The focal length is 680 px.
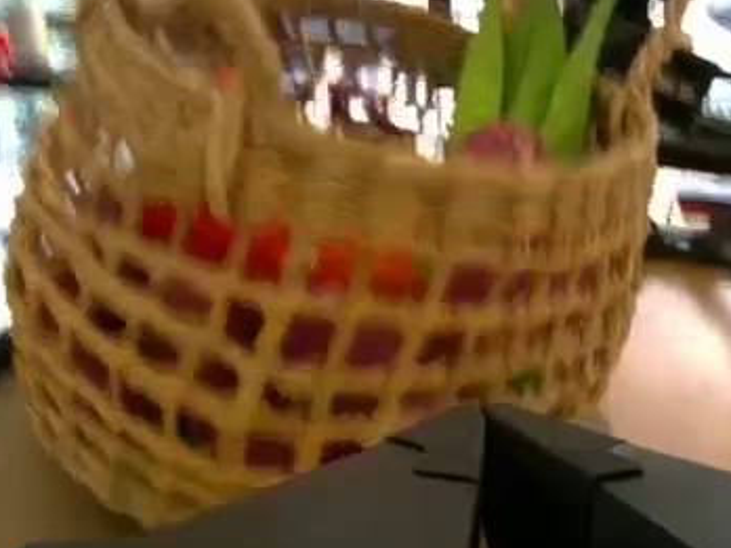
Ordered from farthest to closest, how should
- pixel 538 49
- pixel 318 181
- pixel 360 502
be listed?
pixel 538 49
pixel 318 181
pixel 360 502

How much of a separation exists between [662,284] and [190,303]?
540 mm

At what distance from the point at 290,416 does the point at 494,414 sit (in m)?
0.15

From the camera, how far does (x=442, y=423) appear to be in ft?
0.28

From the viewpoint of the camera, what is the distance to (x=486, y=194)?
217 mm

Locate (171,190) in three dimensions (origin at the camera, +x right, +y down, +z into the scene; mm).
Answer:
(-63, -27, 231)

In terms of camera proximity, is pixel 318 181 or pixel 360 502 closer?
pixel 360 502

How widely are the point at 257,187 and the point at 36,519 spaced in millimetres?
205

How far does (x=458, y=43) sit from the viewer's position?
17.23 inches

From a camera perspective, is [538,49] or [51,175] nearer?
[51,175]

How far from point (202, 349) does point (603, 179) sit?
154 mm

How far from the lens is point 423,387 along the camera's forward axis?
0.759 ft

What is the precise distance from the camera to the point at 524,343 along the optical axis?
0.798ft

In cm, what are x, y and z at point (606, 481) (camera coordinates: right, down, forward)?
(2.3, 2.0, 6.1)

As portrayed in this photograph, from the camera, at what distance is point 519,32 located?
40.1 cm

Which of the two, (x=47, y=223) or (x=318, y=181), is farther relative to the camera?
(x=47, y=223)

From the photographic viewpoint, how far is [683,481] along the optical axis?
6.0cm

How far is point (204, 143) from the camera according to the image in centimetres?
21.7

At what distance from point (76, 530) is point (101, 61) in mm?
201

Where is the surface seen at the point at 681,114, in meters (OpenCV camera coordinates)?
(0.255, -0.129, 0.537)

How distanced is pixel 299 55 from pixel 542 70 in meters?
0.16

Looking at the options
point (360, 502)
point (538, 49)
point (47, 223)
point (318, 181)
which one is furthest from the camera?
point (538, 49)

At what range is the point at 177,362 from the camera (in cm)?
23.7
